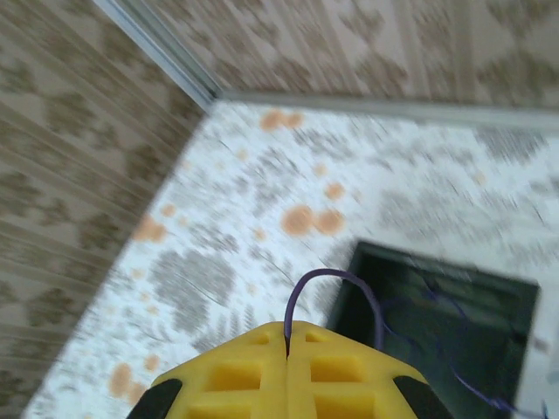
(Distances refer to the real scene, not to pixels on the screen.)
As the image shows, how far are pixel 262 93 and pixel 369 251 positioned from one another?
1.302ft

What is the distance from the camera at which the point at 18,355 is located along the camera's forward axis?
21.12 inches

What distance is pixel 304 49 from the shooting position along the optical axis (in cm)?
43.5

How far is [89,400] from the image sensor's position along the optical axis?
44.3 centimetres

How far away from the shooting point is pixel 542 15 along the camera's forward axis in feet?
0.857

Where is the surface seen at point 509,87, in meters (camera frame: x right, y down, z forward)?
(0.225, -0.120, 0.333)

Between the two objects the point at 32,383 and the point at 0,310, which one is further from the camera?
the point at 32,383

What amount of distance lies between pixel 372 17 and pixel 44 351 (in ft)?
2.259

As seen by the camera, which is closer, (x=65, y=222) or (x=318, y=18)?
(x=318, y=18)

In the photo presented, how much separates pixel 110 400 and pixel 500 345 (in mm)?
440

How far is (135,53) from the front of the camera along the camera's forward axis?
55.1 cm

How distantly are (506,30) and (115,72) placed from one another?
52.2 centimetres

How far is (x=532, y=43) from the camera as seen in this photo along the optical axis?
284 mm

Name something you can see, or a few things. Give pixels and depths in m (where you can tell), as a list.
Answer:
- black bin (445, 264): 0.229 m
- arching purple cable (331, 271)

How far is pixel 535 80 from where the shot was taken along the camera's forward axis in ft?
1.026

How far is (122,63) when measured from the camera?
1.772 feet

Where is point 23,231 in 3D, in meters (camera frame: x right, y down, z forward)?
(-0.383, 0.033, 0.498)

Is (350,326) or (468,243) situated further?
(468,243)
